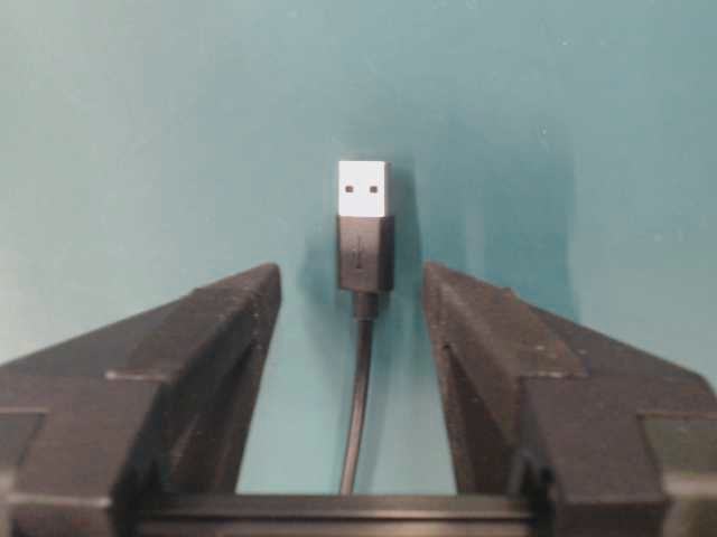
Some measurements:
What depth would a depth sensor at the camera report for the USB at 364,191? 0.156 meters.
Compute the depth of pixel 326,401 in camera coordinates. 0.176 meters.
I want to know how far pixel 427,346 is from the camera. 0.169 meters.
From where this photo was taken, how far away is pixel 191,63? 0.166 meters.
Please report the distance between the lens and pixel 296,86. 0.163 meters.
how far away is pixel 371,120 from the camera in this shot 0.162 meters.
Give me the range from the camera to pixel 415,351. 0.170 meters.
